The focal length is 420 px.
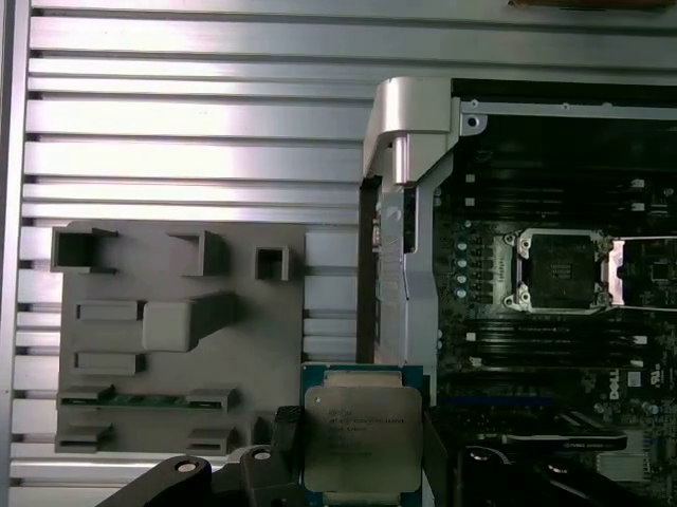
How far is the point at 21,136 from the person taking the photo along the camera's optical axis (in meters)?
0.390

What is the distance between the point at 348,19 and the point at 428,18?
3.02 inches

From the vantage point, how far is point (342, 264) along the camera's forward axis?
0.389 meters

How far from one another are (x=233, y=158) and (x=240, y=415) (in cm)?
23.6

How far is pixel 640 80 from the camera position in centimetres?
39.7

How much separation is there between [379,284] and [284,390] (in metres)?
0.132

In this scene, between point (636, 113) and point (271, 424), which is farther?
point (271, 424)

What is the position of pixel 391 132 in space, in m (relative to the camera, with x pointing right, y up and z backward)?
(0.030, 0.068, -0.227)

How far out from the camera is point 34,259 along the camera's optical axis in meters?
0.387

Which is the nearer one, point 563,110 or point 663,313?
point 563,110

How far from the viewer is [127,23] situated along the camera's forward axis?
39.4 cm

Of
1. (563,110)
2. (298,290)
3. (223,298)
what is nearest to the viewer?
(563,110)

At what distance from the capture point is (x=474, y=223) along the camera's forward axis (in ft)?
1.216

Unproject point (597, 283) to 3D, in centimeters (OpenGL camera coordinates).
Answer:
(23.2, -2.3, -37.0)

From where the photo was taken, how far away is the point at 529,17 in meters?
0.398

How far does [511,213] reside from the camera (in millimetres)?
371

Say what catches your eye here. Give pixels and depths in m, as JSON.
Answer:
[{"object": "empty cpu socket", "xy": [557, 269], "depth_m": 0.369}, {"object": "large grey plastic block", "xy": [170, 338], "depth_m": 0.241}]

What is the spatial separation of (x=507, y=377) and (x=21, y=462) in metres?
0.445
